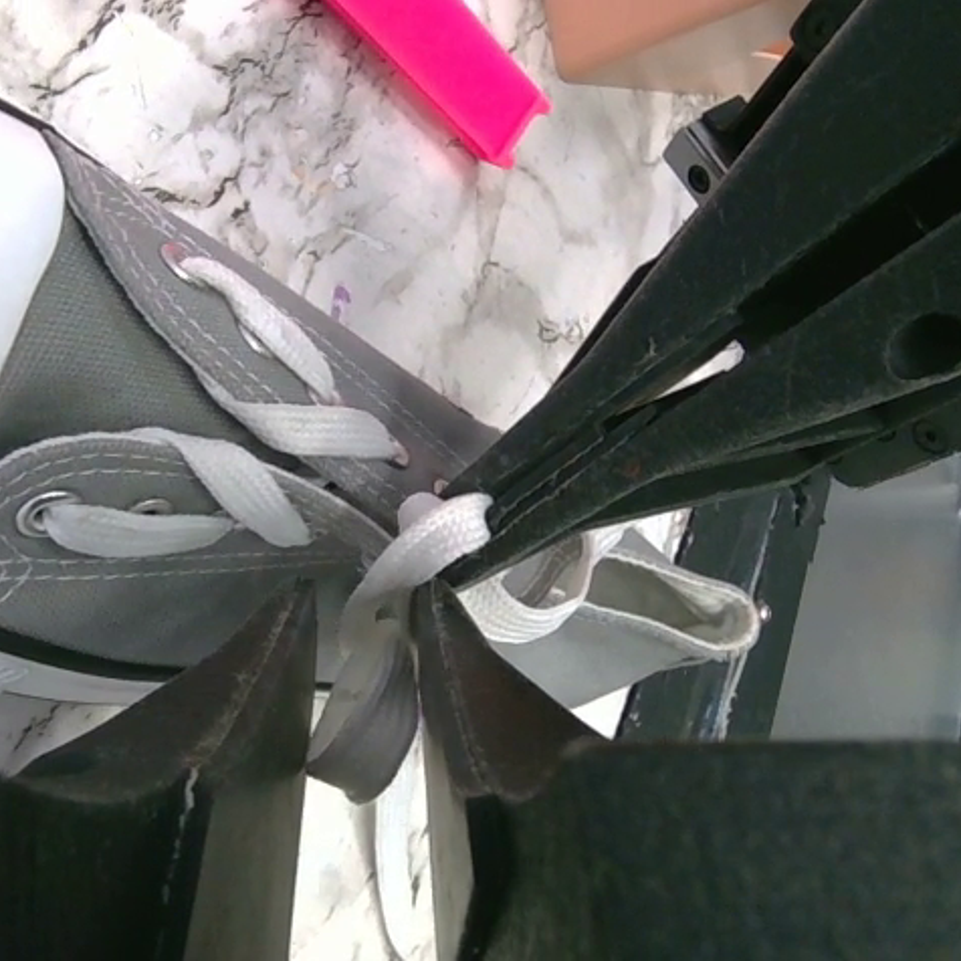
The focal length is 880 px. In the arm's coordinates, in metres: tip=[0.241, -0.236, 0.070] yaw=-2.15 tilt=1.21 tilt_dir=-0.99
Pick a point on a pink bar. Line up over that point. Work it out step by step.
Pink bar: at (435, 53)
Spot straight below the gripper: (365, 597)
Gap right in the image ≈ 0.062 m
Gap up in the image ≈ 0.153 m
Image right, in the arm's axes = (cos(yaw), sin(yaw)) = (cos(-2.15), sin(-2.15)) = (-0.547, -0.837)
Image up, in the arm's axes = (-sin(yaw), cos(yaw)) = (0.837, -0.547)
Move = gap right × image right + gap up × image up = 0.062 × (-0.547, -0.837) + 0.153 × (0.837, -0.547) = (0.094, -0.136) m
Goal = tip + move = (0.241, -0.236) + (0.094, -0.136) = (0.335, -0.372) m
Distance to move = √(0.094² + (-0.136)²) = 0.165 m
Lined up already (within 0.02 m)? 0.165 ≥ 0.02, so no
